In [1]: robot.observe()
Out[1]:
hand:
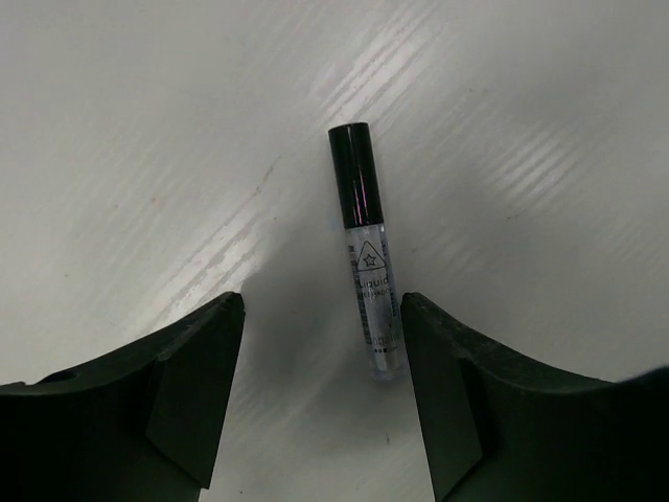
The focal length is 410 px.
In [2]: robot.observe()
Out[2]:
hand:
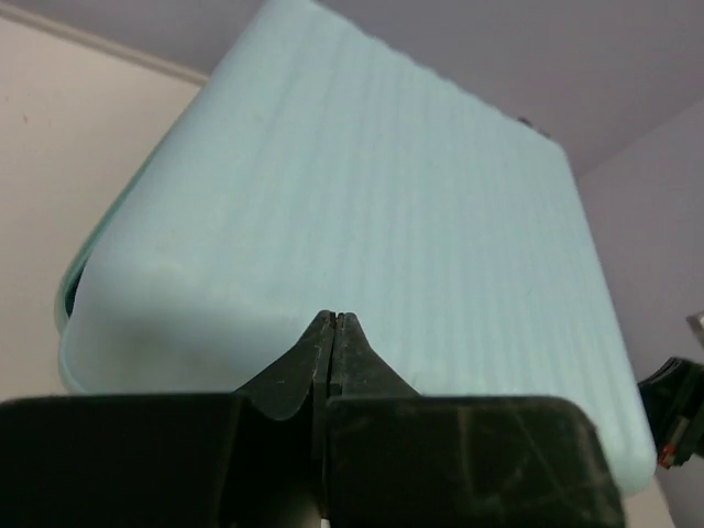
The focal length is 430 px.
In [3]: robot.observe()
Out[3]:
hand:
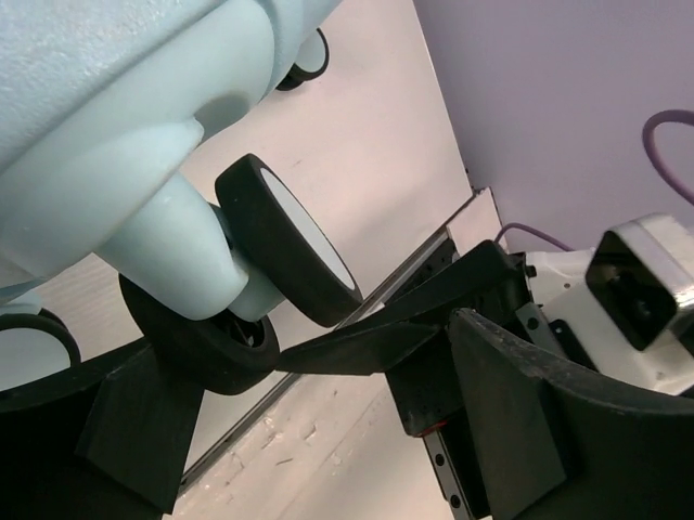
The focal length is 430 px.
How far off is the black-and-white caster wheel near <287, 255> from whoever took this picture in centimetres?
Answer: 11.0 centimetres.
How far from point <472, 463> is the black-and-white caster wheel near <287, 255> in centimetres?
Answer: 17.1 centimetres.
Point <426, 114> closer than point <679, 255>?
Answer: No.
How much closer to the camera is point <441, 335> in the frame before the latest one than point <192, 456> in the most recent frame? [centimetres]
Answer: 7.2 centimetres.
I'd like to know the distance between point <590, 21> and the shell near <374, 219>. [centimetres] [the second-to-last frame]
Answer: 57.5 centimetres.
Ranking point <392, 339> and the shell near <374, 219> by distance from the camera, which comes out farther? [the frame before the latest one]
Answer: The shell near <374, 219>.
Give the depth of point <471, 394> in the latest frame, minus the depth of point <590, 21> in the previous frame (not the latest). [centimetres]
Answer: -49.0 centimetres.
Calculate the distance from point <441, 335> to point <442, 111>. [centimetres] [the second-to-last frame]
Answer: 24.7 centimetres.
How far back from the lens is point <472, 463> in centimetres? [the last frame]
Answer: 21.6 centimetres.
